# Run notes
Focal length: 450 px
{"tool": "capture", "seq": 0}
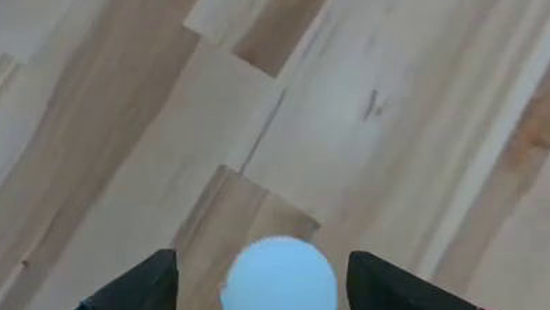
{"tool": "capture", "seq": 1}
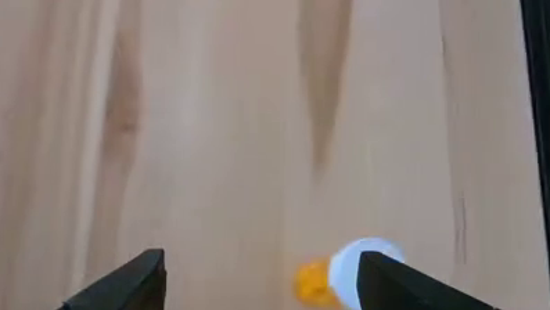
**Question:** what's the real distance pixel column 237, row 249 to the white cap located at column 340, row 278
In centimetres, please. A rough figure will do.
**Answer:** 7 centimetres

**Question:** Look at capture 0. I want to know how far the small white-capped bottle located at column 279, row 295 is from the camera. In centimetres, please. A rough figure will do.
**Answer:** 10 centimetres

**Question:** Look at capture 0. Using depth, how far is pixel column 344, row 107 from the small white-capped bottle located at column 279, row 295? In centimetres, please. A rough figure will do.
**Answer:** 9 centimetres

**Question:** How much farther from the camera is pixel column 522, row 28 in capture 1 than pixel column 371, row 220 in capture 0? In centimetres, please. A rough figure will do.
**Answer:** 12 centimetres

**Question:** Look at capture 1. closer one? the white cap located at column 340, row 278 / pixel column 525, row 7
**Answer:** the white cap located at column 340, row 278

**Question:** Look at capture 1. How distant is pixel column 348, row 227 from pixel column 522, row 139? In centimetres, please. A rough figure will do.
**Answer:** 12 centimetres

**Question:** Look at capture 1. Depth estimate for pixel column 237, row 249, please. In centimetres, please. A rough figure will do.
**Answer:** 20 centimetres

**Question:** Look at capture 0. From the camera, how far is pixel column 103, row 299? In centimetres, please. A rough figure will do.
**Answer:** 7 centimetres

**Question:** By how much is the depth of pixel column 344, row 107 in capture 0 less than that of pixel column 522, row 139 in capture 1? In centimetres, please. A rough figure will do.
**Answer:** 9 centimetres

